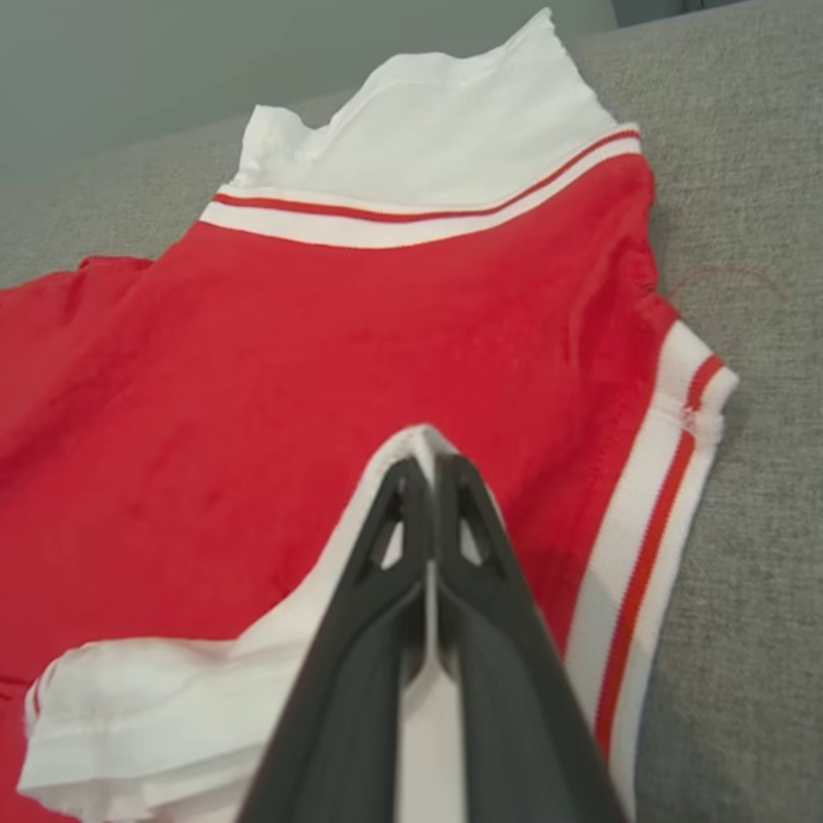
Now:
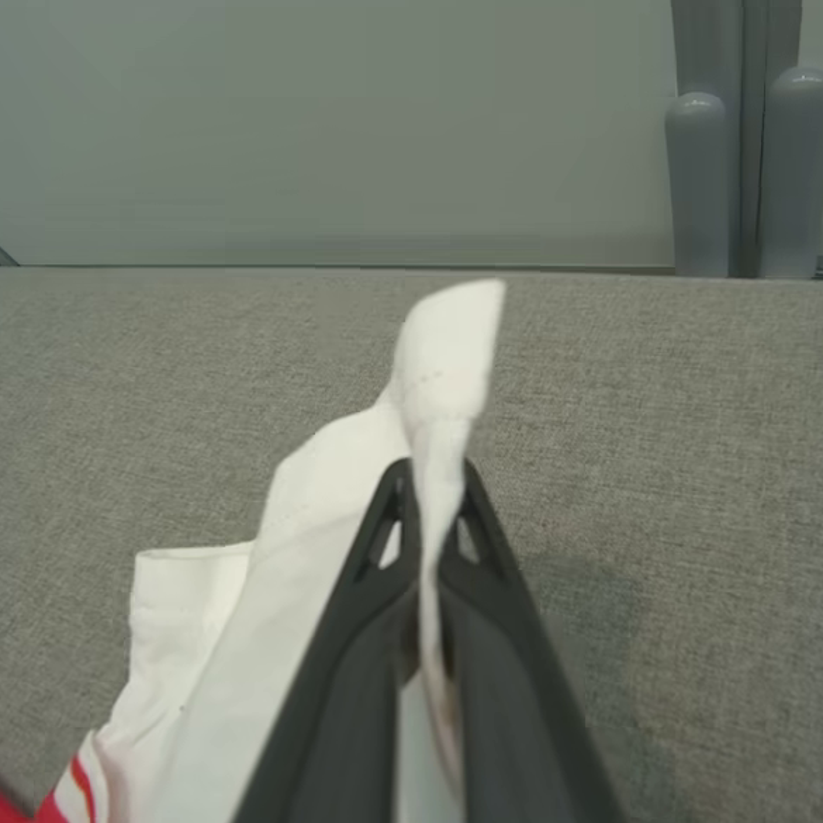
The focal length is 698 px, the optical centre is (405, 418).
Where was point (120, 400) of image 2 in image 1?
[119, 216]
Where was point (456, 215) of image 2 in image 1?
hidden
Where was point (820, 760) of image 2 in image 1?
[675, 279]
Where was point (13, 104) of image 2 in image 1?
out of view
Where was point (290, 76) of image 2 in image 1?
out of view
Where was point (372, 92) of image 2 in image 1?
out of view
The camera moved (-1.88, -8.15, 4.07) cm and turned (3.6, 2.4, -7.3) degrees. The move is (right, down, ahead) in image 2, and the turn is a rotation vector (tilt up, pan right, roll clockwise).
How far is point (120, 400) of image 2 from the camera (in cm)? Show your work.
In image 1: (119, 216)
Lens distortion: small
With the camera's turn undone = (119, 216) rotated by (-3.6, -2.4, 7.3) degrees = (115, 223)
Shift in y = 223 - 400 = -177 px
Pixels from centre = 223 - 418 = -195 px
Depth = (focal length · move down - pixels from centre · move ahead) / shift = (698 · (-8.15) - (-195) · 4.07) / (-177) = (-5688.7 - (-793.65)) / (-177) = -4895.05 / (-177) = 27.7 cm
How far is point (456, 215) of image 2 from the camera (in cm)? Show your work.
In image 1: hidden, so can't triangulate
Estimated depth ≈ 59.6 cm
